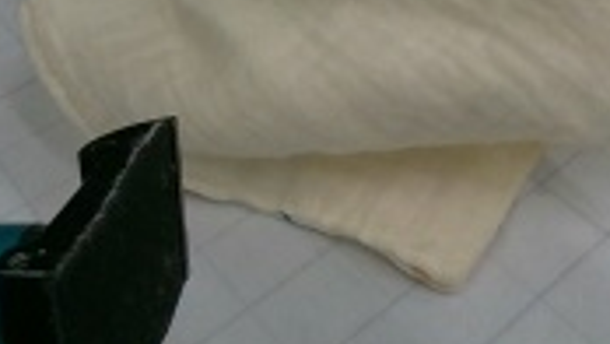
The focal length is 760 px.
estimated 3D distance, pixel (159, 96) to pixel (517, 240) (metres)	0.087
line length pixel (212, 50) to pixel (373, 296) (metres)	0.064
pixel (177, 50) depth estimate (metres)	0.175
